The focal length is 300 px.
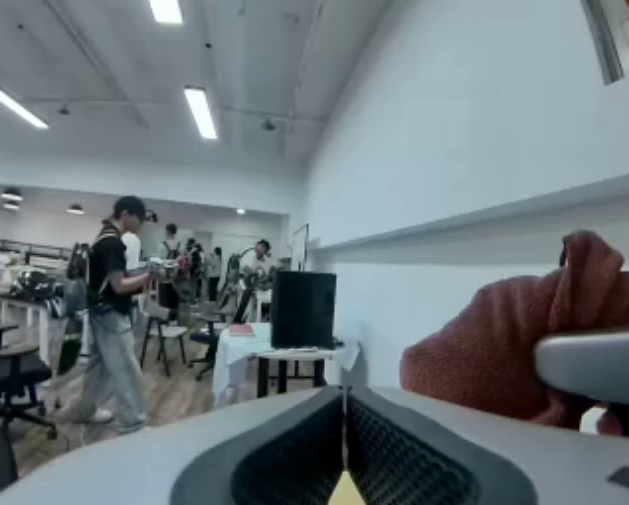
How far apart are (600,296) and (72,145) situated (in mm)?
6519

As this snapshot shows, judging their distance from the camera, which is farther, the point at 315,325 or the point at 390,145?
the point at 315,325

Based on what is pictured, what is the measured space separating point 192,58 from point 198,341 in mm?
3161

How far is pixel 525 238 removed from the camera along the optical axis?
813 mm

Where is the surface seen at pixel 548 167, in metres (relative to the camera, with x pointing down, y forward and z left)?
(-0.207, 0.590, -0.572)

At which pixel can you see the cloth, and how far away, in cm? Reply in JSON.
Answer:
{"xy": [531, 341], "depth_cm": 12.1}

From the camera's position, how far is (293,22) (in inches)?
89.85

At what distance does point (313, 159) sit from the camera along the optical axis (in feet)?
14.723

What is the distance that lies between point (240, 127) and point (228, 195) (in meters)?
1.185

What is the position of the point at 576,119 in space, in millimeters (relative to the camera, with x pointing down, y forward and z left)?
(-305, 502, -598)

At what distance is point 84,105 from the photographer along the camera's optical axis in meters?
3.977

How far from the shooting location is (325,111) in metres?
3.553

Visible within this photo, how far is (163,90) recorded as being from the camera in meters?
3.613

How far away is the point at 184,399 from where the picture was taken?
2.490 m

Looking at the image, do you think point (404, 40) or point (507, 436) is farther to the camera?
point (404, 40)

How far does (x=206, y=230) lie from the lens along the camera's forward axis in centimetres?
519.8

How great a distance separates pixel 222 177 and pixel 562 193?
5.132 metres

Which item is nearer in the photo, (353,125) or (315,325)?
(315,325)
